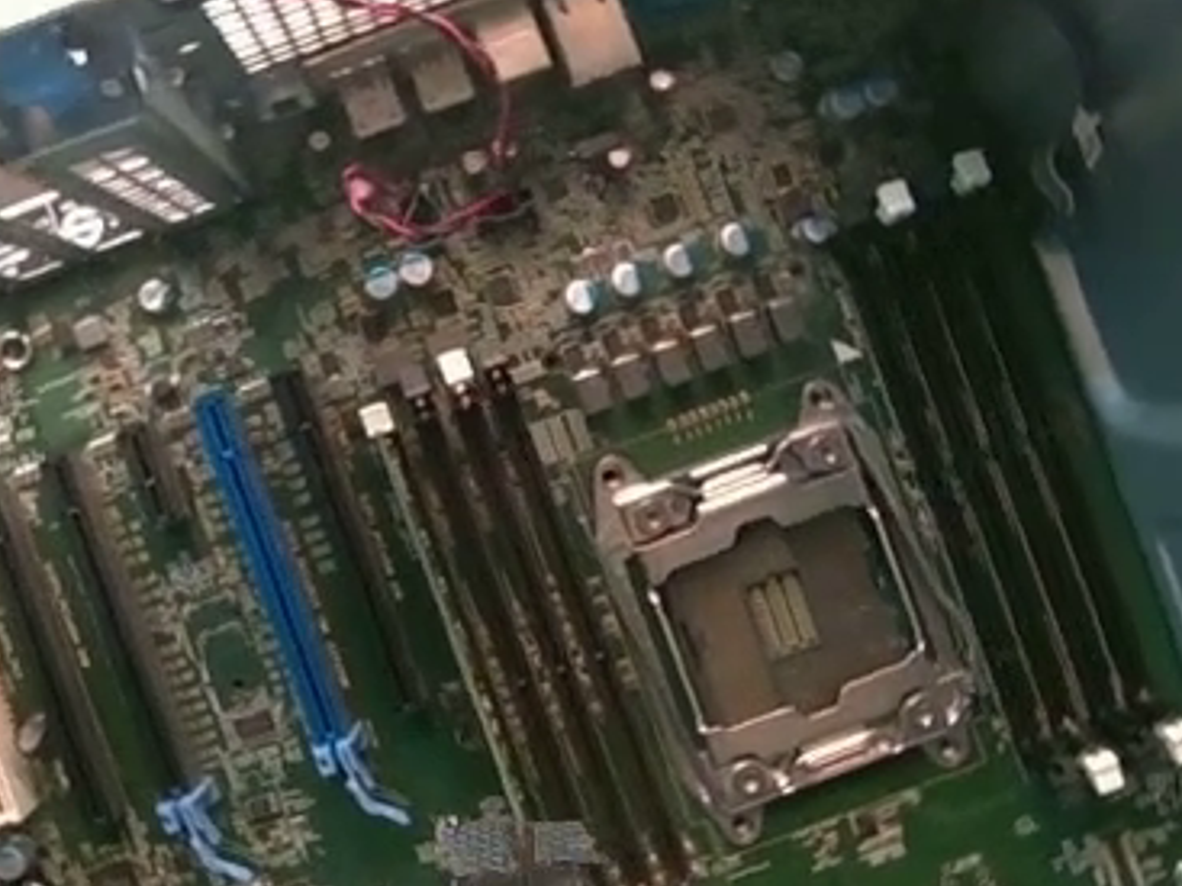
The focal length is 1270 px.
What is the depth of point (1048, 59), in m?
0.284
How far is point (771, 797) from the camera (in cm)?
31.7
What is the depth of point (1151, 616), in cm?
32.1
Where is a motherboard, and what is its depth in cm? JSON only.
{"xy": [658, 517], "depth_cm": 31.8}
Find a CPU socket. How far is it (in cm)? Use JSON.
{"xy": [793, 623], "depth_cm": 32.1}
